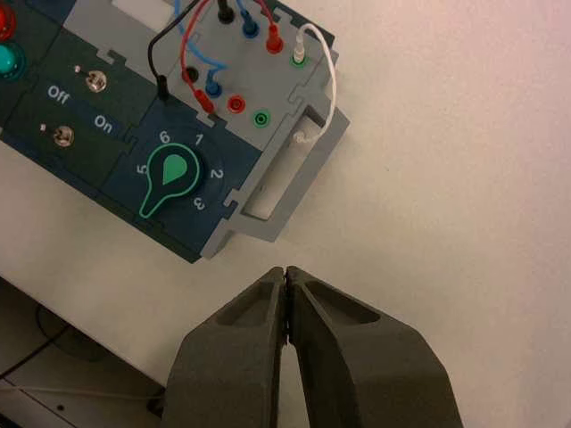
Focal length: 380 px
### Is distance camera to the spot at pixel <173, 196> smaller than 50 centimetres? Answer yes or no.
Yes.

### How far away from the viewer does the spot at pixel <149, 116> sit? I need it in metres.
Roughly 0.307 metres.

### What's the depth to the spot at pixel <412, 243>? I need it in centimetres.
Roughly 39.8 centimetres.

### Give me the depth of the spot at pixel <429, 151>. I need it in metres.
Roughly 0.394 metres.

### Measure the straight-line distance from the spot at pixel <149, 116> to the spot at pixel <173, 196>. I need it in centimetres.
Roughly 7.4 centimetres.

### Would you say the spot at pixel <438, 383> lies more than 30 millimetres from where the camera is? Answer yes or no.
Yes.

